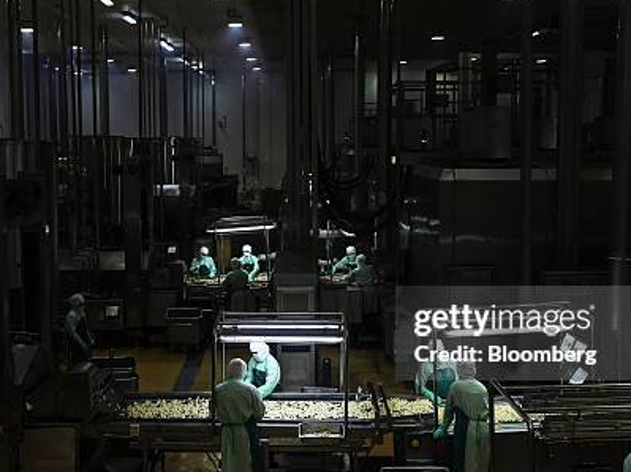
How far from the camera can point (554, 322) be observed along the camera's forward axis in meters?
7.84

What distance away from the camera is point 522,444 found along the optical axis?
694 centimetres

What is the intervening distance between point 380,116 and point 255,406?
246 inches

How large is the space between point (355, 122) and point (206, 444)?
11.3 metres

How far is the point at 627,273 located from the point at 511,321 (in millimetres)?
1779

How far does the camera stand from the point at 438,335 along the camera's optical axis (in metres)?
8.12

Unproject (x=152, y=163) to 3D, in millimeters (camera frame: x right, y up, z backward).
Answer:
(-2574, 1150, -13850)

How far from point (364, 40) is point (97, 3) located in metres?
5.24

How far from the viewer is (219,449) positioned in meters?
6.99

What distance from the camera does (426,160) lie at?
40.0 feet

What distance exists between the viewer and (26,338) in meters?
8.09

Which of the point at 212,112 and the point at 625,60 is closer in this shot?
the point at 625,60

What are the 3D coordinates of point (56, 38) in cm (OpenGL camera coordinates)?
(-649, 495, -2189)

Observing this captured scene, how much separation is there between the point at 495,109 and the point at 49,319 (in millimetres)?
5560

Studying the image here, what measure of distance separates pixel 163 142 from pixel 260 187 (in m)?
12.7

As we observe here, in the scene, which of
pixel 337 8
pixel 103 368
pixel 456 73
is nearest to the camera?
pixel 103 368

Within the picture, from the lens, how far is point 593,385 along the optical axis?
5.68 metres

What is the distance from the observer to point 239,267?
41.5 ft

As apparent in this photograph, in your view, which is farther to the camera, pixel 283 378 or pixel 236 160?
pixel 236 160

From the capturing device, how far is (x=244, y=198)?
25738 mm

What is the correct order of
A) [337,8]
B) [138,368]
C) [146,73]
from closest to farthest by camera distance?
[138,368], [337,8], [146,73]

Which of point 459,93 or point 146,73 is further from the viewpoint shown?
point 146,73

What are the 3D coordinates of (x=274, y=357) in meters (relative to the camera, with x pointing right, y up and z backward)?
(-0.41, -1.21, -8.72)
